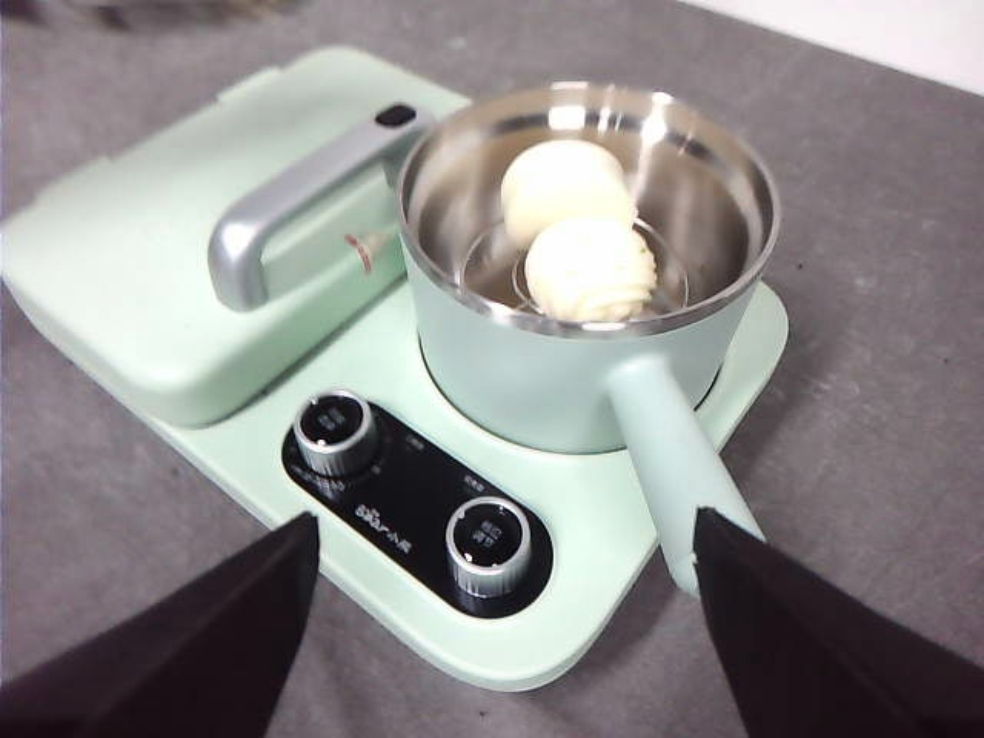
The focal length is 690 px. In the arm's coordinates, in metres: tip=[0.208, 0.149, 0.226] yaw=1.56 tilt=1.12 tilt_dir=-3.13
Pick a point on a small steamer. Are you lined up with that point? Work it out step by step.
Small steamer: pixel (577, 362)
Spot straight below the gripper: below the image
Offset right in the image ~ 0.022 m
Offset up in the image ~ 0.113 m
Image right, in the arm's axes = (cos(yaw), sin(yaw)) = (cos(1.56), sin(1.56)) = (0.011, 1.000)
Image up, in the arm's axes = (-sin(yaw), cos(yaw)) = (-1.000, 0.011)
Move = offset right * image right + offset up * image up = 0.022 * (0.011, 1.000) + 0.113 * (-1.000, 0.011) = (-0.113, 0.023) m
Target = tip + move = (0.208, 0.149) + (-0.113, 0.023) = (0.095, 0.172) m
Distance to move = sqrt((-0.113)**2 + 0.023**2) = 0.115 m
Lined up (within 0.02 m)? 0.115 >= 0.02, so no
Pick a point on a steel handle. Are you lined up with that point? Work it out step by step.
Steel handle: pixel (300, 208)
Spot straight below the gripper: below the image
Offset right in the image ~ -0.095 m
Offset up in the image ~ 0.199 m
Image right, in the arm's axes = (cos(yaw), sin(yaw)) = (cos(1.56), sin(1.56)) = (0.011, 1.000)
Image up, in the arm's axes = (-sin(yaw), cos(yaw)) = (-1.000, 0.011)
Move = offset right * image right + offset up * image up = -0.095 * (0.011, 1.000) + 0.199 * (-1.000, 0.011) = (-0.200, -0.093) m
Target = tip + move = (0.208, 0.149) + (-0.200, -0.093) = (0.008, 0.056) m
Distance to move = sqrt((-0.200)**2 + (-0.093)**2) = 0.221 m
Lined up (within 0.02 m)? 0.221 >= 0.02, so no
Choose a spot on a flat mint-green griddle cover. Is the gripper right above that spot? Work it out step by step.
Flat mint-green griddle cover: pixel (156, 277)
Spot straight below the gripper: below the image
Offset right in the image ~ -0.169 m
Offset up in the image ~ 0.190 m
Image right, in the arm's axes = (cos(yaw), sin(yaw)) = (cos(1.56), sin(1.56)) = (0.011, 1.000)
Image up, in the arm's axes = (-sin(yaw), cos(yaw)) = (-1.000, 0.011)
Move = offset right * image right + offset up * image up = -0.169 * (0.011, 1.000) + 0.190 * (-1.000, 0.011) = (-0.192, -0.167) m
Target = tip + move = (0.208, 0.149) + (-0.192, -0.167) = (0.016, -0.018) m
Distance to move = sqrt((-0.192)**2 + (-0.167)**2) = 0.254 m
Lined up (within 0.02 m)? 0.254 >= 0.02, so no
